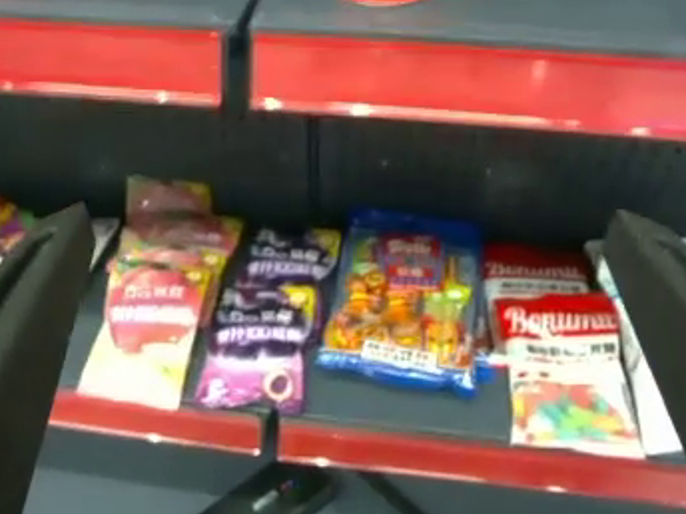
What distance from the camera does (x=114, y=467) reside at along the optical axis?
3.222 feet

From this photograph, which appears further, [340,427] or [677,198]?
[677,198]

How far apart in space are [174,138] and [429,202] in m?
0.32

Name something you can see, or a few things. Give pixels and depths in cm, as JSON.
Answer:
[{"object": "sweet packets", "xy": [395, 297], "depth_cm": 71.0}]

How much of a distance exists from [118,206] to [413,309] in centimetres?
42.0

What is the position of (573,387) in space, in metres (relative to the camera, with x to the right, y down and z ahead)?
(0.224, 0.129, 0.656)

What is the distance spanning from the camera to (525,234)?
2.673 feet

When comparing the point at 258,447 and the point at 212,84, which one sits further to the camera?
the point at 258,447

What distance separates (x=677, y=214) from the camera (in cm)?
78.2

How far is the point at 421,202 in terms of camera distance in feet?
2.61

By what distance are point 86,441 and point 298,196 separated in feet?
1.77

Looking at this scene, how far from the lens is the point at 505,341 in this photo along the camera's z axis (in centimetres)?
68.1

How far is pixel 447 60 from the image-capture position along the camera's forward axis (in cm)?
35.0

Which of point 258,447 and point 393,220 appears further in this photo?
point 393,220

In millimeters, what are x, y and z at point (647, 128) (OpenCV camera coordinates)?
(158, -67, 352)

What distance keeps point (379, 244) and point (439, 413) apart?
20.7cm

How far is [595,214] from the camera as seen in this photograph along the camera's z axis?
31.11 inches

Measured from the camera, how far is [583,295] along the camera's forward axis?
711 millimetres
